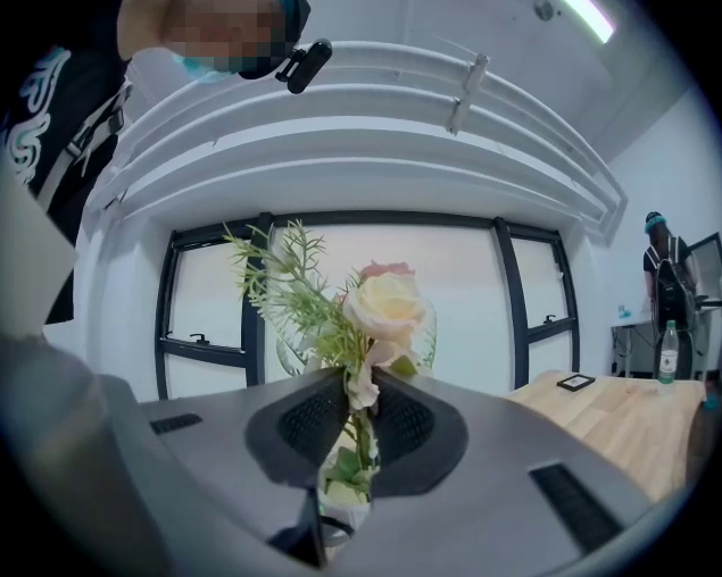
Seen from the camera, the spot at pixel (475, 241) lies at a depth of 1.113 meters.
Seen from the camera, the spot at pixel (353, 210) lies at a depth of 1.053 meters.
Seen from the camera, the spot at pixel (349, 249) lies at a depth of 1.059 meters.
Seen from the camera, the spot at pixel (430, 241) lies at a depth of 1.093 meters.
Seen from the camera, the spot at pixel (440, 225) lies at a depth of 1.110 meters.
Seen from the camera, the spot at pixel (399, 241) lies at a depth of 1.083 meters.
